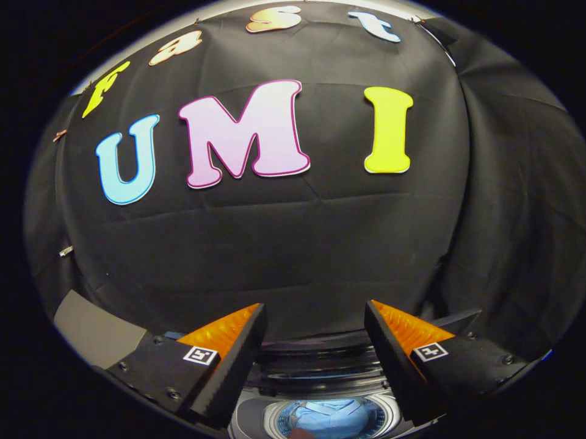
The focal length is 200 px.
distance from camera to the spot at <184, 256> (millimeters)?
604
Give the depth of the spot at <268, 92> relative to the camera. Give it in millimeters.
439
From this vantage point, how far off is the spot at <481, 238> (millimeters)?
457
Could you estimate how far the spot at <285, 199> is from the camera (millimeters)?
549
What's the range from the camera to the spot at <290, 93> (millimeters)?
443
